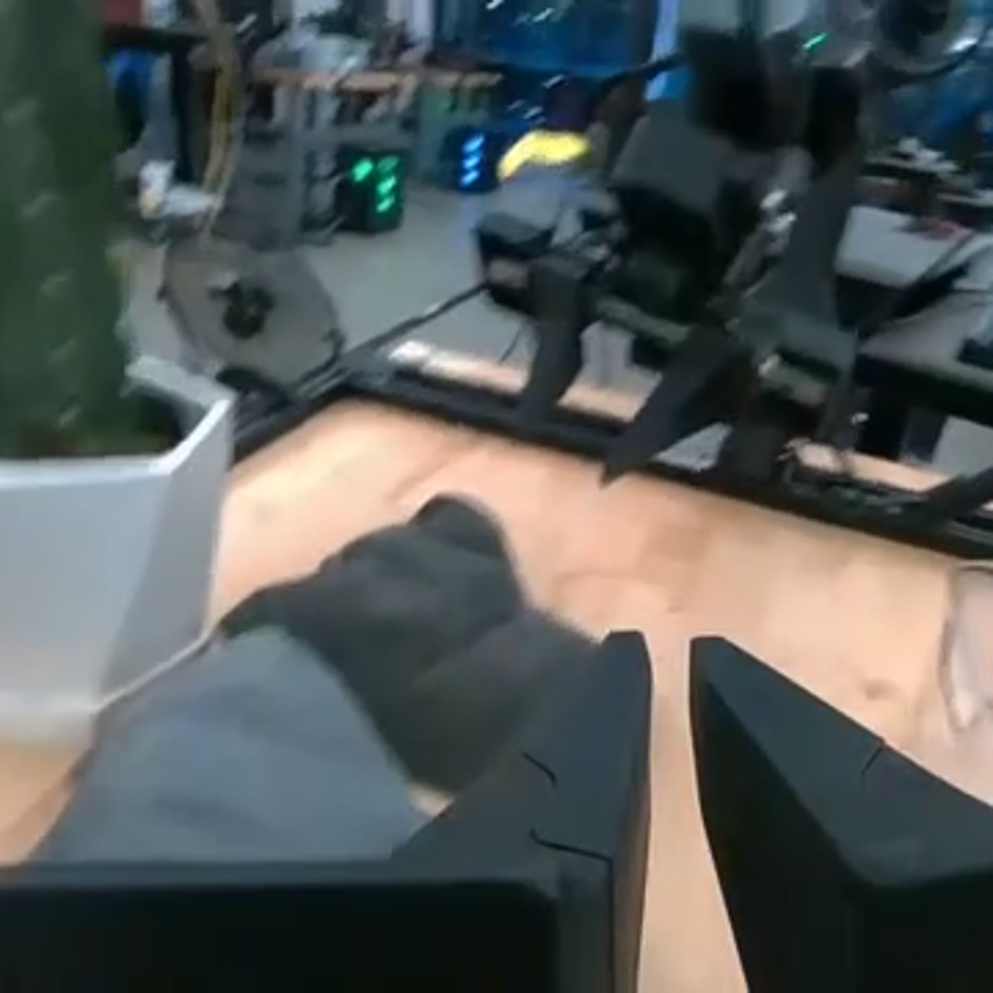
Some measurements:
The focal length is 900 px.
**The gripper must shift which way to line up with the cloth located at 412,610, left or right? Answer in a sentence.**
To center on the cloth located at 412,610, the arm must translate left.

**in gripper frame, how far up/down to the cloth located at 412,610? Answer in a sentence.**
For the arm to point straight at the cloth located at 412,610, its up/down shift in the gripper's own frame is 14.4 cm down.

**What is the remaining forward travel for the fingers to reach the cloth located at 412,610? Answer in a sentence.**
The forward distance from the fingertips along the approach axis to the cloth located at 412,610 is 30.0 cm.

